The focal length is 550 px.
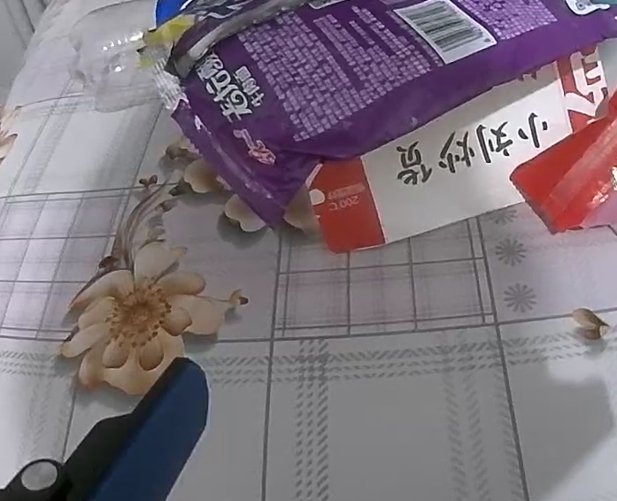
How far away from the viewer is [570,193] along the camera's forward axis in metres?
0.223

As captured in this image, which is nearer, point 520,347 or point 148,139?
point 520,347

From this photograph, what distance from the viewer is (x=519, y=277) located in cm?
22.9

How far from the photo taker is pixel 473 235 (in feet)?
0.813

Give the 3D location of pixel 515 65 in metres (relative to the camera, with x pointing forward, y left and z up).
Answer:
(0.187, -0.076, 0.070)

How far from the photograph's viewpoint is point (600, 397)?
7.39 inches

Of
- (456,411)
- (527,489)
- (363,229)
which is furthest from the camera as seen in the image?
(363,229)

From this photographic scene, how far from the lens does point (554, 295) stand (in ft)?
0.723

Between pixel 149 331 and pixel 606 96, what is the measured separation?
0.849 ft

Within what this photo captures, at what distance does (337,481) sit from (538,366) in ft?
0.300

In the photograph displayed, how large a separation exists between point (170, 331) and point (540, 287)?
0.168 m

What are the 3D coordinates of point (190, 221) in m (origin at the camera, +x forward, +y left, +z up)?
(0.285, 0.063, 0.014)

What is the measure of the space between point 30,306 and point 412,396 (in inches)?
8.06

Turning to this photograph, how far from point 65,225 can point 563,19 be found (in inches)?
11.16

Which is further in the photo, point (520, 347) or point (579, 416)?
point (520, 347)

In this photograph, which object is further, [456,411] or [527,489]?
[456,411]

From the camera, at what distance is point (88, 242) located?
290 mm

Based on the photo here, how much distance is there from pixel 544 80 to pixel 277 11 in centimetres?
13.7

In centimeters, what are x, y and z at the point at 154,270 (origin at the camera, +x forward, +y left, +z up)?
(27.0, 7.9, -1.1)

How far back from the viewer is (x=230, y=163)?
0.189 metres

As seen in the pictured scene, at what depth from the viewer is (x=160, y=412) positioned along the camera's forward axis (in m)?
0.095

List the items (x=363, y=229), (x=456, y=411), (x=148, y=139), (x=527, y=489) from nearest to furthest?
(x=527, y=489) < (x=456, y=411) < (x=363, y=229) < (x=148, y=139)

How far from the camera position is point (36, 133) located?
0.366m
